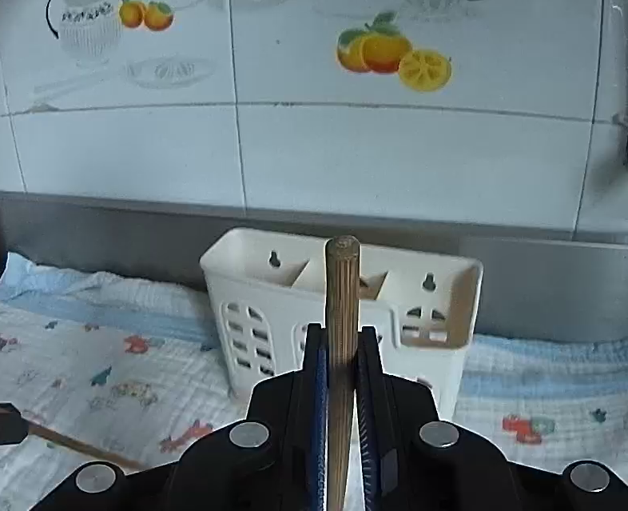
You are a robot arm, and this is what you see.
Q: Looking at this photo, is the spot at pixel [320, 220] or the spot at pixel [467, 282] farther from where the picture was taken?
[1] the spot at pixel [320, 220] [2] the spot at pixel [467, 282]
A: 1
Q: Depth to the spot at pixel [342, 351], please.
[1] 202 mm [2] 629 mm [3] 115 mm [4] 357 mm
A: 3
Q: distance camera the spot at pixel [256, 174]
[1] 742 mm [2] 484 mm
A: 2
